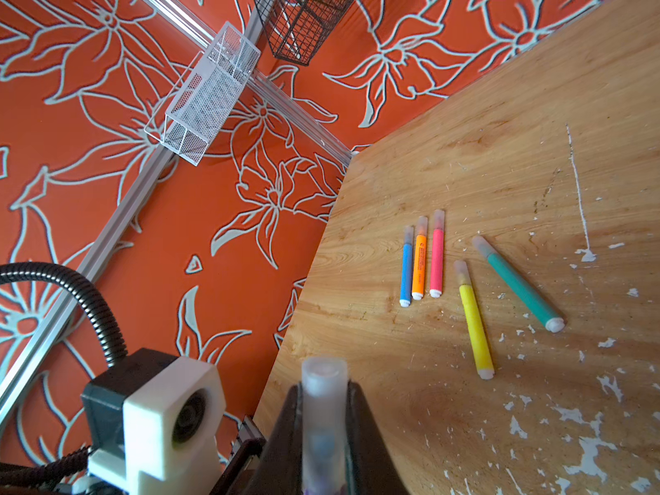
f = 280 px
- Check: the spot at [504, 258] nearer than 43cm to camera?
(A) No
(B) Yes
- B
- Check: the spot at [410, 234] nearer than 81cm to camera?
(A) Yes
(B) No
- A
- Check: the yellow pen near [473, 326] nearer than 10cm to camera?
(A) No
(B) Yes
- A
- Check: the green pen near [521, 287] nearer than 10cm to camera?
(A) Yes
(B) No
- B
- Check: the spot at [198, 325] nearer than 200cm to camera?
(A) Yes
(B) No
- A
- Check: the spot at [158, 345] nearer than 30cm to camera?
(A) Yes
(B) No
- B
